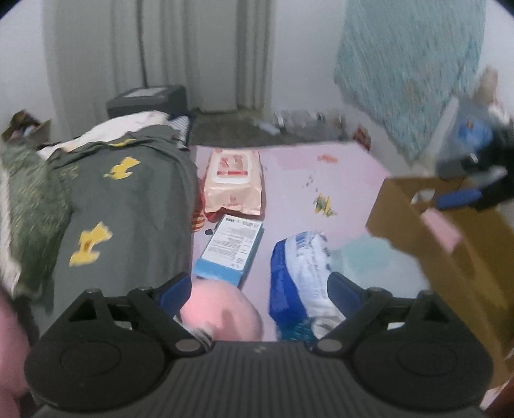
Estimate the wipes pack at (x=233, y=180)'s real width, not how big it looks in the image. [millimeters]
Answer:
~104 millimeters
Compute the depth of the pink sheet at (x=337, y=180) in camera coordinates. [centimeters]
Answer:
~53.6 centimeters
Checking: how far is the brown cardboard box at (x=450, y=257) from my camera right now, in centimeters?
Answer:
~23.4 centimeters
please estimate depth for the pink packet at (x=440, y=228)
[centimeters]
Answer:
~38.0 centimeters
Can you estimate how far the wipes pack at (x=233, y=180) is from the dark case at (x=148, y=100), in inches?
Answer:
~58.2 inches
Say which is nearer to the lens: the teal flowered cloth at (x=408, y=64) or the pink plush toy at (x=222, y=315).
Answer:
the pink plush toy
